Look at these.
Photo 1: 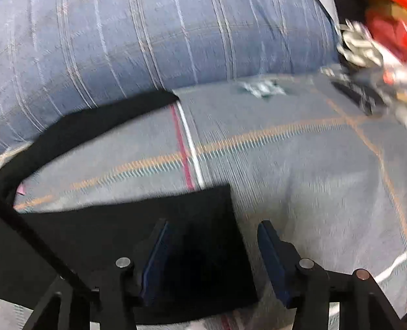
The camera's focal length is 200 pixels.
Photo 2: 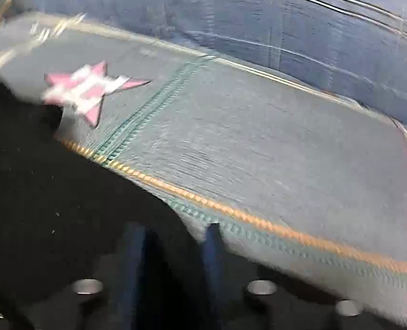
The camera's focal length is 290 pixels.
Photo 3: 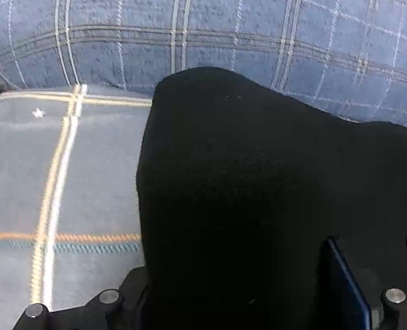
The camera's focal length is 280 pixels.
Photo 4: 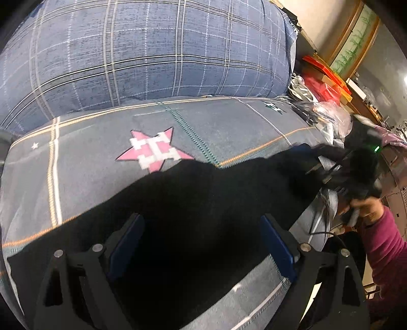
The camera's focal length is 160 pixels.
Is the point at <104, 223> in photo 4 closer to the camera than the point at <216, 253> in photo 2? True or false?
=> false
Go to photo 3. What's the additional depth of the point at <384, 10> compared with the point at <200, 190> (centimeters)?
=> 25.7
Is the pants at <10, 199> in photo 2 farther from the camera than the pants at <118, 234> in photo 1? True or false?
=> false
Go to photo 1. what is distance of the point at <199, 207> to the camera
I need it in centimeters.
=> 18.2
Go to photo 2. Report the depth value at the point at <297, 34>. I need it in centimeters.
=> 33.0
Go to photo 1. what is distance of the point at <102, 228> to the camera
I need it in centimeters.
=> 17.3
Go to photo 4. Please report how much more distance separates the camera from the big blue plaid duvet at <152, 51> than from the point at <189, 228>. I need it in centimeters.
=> 9.1
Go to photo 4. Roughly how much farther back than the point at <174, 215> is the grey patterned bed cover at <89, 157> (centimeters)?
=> 2.5
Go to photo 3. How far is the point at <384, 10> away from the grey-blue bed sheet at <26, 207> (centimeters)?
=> 58.5
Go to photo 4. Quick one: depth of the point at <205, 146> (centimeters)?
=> 25.0
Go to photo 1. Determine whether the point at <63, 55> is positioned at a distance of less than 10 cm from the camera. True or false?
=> false
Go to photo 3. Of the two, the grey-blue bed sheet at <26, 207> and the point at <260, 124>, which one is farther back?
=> grey-blue bed sheet at <26, 207>
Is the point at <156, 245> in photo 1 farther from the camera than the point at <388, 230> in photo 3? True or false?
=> false
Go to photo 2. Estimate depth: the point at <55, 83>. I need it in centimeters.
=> 25.0
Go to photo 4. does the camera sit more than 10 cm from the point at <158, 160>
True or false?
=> true
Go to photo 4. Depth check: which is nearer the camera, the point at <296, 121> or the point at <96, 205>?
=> point at <96, 205>
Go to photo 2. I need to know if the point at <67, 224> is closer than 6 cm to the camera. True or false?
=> false
